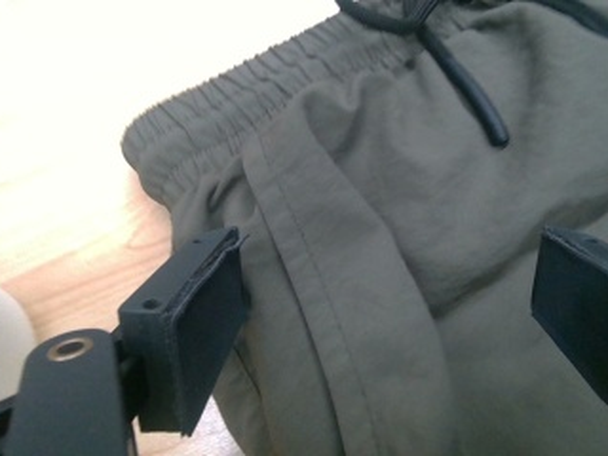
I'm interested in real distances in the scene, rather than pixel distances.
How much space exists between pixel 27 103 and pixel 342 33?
0.458 feet

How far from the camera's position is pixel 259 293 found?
109 millimetres

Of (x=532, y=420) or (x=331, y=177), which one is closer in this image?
(x=532, y=420)

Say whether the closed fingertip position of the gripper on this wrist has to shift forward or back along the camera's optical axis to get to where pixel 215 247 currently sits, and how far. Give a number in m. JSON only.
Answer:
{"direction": "back", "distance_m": 0.022}

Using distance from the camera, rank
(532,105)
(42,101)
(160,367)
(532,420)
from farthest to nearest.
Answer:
(42,101), (532,105), (532,420), (160,367)

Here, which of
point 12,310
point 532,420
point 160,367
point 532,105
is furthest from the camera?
point 532,105

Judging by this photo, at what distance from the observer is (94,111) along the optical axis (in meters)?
0.185

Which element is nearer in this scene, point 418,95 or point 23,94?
point 418,95

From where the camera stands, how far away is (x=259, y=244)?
12.0 cm

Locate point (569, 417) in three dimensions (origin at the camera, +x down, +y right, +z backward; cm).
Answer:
(4.7, 6.6, -9.6)

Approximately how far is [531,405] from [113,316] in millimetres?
129

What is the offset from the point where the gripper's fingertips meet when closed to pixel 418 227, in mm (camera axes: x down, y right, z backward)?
(-8, 17, -20)

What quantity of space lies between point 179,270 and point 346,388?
0.044 meters

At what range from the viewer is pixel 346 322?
0.319ft

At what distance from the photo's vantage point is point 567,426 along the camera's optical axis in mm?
96

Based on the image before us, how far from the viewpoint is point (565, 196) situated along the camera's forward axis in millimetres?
131

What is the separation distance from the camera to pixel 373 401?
90mm

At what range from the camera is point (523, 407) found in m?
0.099

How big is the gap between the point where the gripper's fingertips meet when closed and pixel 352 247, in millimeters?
8

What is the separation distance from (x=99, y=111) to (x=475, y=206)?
0.159 m

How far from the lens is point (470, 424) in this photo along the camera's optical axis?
0.328ft

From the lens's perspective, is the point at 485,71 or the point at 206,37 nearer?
the point at 485,71

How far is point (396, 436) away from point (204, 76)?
16.5 cm

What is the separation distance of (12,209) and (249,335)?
11.8 centimetres

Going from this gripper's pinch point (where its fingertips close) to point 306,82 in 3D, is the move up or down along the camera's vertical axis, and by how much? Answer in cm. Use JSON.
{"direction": "up", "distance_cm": 6.8}

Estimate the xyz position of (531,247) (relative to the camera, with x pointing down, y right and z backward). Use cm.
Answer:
(0.6, 7.4, -12.7)

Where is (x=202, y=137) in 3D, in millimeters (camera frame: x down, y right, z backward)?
(-34, -38, -159)
